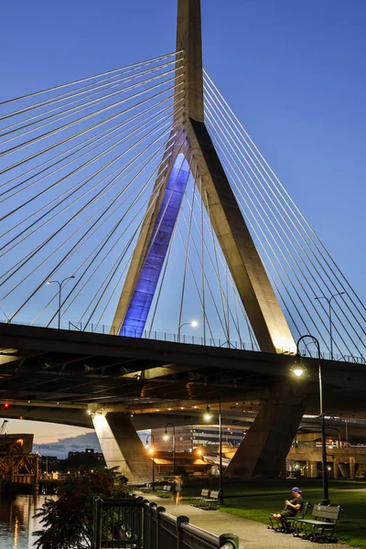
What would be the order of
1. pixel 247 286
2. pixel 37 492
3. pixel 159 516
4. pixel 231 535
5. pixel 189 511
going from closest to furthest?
pixel 231 535 → pixel 159 516 → pixel 189 511 → pixel 247 286 → pixel 37 492

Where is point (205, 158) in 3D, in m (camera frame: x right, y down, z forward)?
(1.48, -7.64, 50.34)

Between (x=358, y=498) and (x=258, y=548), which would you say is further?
(x=358, y=498)

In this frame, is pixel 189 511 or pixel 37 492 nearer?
pixel 189 511

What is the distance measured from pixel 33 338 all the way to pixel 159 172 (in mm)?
19361

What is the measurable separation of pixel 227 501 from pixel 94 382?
19750 mm

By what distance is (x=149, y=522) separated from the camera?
11.9 m

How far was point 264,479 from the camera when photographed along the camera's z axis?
52.8 m

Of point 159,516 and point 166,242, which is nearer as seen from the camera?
point 159,516

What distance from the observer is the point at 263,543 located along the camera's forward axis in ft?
63.6

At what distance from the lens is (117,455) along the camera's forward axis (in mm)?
73312

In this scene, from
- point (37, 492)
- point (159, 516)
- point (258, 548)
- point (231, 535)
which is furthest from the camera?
point (37, 492)

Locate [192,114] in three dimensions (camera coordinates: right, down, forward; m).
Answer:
(0.67, -11.17, 53.38)

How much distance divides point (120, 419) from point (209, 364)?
31732 mm

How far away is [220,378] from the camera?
5375cm

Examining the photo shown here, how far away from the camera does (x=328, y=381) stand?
176 feet

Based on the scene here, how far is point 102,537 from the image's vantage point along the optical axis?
1722 cm

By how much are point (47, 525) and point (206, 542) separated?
15.0 m

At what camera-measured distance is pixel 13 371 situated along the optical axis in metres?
46.6

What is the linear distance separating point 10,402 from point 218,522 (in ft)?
169

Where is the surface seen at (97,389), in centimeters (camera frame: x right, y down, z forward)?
(-668, 896, 5956)

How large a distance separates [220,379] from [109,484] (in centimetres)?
3215

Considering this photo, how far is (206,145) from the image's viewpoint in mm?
51594
